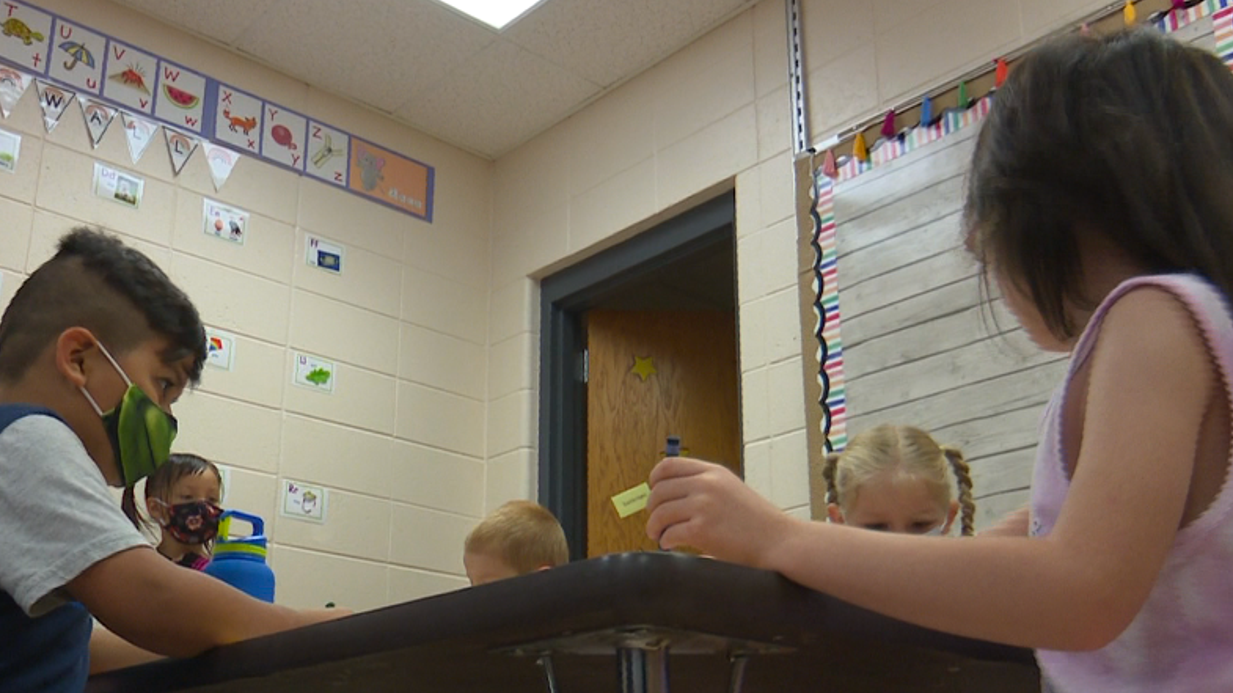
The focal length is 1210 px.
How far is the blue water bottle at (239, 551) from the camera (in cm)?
221.9
